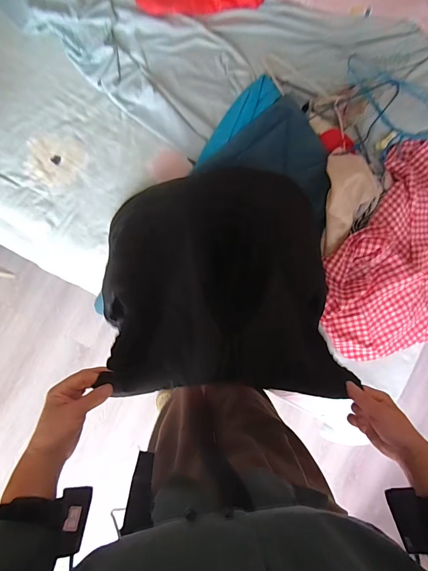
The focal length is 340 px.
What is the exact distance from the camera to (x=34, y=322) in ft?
3.859

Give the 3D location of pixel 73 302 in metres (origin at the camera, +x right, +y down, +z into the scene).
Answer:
(-0.502, 0.063, 1.212)

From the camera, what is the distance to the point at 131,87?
862 millimetres

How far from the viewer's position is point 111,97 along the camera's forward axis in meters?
0.864

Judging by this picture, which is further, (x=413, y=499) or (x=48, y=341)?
(x=48, y=341)

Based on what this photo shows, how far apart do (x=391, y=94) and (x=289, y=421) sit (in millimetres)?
1075

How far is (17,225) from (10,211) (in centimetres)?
3.6

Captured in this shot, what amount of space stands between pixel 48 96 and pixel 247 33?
529 millimetres

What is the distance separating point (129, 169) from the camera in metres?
0.872

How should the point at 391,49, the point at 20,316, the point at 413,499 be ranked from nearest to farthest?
the point at 413,499 → the point at 391,49 → the point at 20,316

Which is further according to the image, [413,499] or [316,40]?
[316,40]

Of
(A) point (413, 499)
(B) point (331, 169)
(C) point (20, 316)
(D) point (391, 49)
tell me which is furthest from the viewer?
(C) point (20, 316)

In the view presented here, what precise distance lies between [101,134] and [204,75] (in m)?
0.301

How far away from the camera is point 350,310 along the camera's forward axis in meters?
0.824

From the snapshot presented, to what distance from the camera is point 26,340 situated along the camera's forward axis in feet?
3.843

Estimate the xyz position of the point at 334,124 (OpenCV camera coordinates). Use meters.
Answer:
(0.311, -0.412, 0.879)

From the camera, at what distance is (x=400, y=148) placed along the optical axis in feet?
2.987

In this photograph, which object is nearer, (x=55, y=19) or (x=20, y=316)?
(x=55, y=19)

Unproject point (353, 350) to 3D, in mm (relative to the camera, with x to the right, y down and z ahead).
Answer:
(357, 168, 844)

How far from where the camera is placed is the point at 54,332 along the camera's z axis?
3.924ft

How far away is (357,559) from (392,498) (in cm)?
24.9

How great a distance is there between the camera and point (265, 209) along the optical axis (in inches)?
26.78

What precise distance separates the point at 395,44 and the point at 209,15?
1.572 feet
